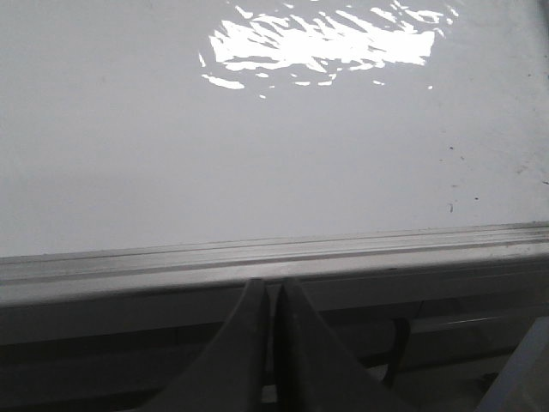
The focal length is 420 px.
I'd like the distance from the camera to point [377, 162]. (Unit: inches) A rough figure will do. Point [377, 162] sits about 9 in away.
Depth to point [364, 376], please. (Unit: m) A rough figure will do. Its depth is about 0.07 m.
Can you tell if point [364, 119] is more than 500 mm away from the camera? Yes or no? No
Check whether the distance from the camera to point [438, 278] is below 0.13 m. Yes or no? No
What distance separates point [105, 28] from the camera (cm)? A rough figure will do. Close to 20 cm.
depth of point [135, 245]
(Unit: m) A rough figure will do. Roughly 0.18 m from the viewpoint.
